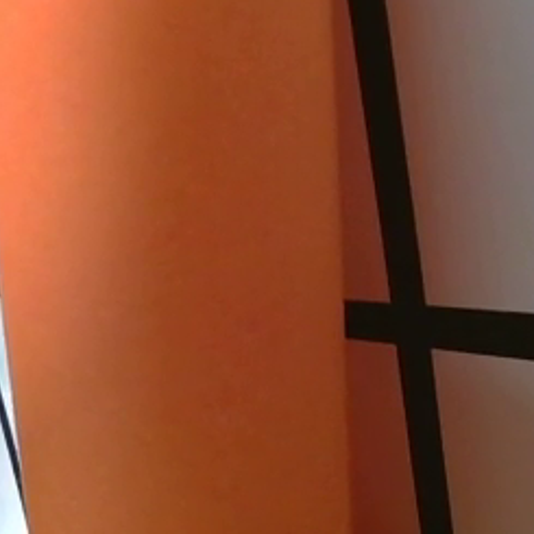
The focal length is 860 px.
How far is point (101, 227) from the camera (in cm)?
5.7
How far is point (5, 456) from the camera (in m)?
0.169
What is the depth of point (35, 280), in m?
0.058
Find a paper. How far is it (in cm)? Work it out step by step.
Position in the image: (177, 345)
Endpoints: (5, 324), (341, 314)
Apparent size = sqrt((341 - 5)^2 + (324 - 314)^2) = 336 px
Physical size: about 2.3 cm
Distance = focal length * physical size / apparent size = 860 * 2.3 / 336 = 5.9 cm
